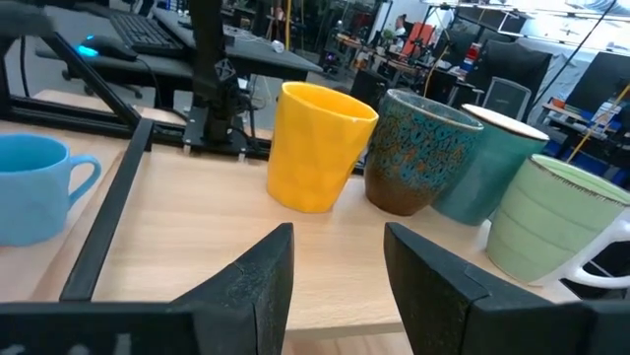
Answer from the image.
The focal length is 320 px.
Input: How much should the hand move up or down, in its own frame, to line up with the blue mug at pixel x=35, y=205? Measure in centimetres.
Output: Down by 8.6 cm
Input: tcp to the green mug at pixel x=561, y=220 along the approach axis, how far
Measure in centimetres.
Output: 13.2 cm
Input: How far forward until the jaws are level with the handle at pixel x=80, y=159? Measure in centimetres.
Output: 26.0 cm
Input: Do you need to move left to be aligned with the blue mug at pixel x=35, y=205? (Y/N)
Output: Y
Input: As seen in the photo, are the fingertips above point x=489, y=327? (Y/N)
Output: Y
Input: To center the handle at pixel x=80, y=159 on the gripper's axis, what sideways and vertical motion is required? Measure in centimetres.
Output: Left by 28.7 cm, down by 5.4 cm
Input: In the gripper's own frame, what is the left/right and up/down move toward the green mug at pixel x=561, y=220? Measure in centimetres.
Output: Right by 19.1 cm, down by 6.6 cm
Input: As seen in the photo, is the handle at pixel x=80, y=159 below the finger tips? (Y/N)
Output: N
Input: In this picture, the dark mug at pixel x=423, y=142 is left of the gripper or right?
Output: Right
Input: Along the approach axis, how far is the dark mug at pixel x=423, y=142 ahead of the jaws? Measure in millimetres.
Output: 183 mm
